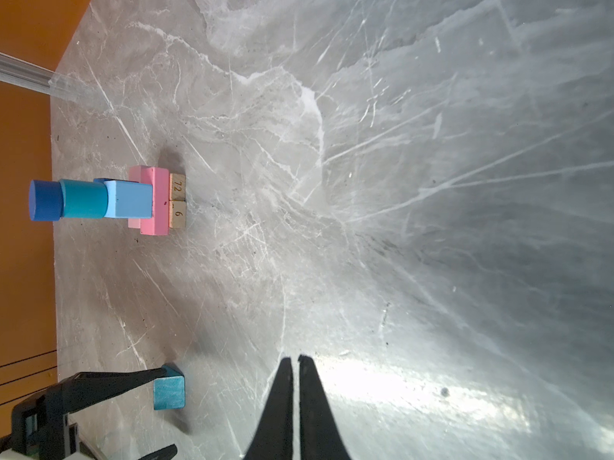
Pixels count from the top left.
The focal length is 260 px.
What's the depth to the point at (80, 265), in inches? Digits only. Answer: 18.0
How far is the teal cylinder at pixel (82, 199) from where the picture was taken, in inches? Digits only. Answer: 8.0
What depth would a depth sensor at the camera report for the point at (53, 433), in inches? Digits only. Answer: 7.4
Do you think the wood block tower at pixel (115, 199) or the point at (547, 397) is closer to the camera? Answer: point at (547, 397)
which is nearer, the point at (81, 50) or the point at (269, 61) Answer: point at (269, 61)
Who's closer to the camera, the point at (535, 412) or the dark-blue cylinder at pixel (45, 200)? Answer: point at (535, 412)
